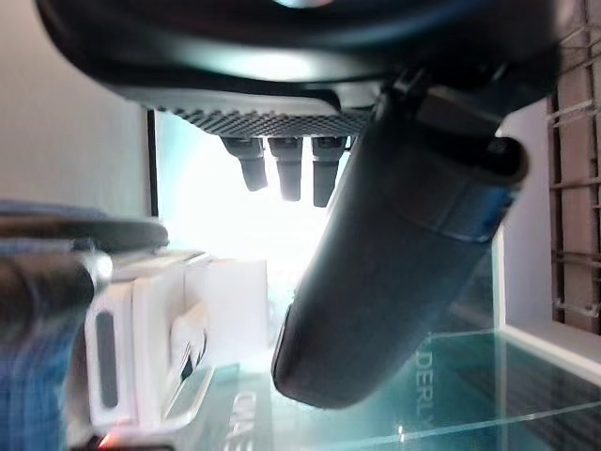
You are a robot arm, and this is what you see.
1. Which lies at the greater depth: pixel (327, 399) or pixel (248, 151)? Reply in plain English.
Pixel (248, 151) is the farther one.
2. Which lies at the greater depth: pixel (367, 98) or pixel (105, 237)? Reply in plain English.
Pixel (105, 237) is the farther one.
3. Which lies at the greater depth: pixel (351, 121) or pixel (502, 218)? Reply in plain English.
Pixel (351, 121) is the farther one.
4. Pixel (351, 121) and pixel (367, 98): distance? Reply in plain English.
It comes to 1.5cm.
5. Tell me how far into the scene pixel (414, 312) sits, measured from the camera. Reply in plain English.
I'd estimate 6.3cm.
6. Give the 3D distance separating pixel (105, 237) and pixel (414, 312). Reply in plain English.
Best guess: 38.7cm.
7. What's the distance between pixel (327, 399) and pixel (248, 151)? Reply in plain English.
Estimated: 10.9cm.
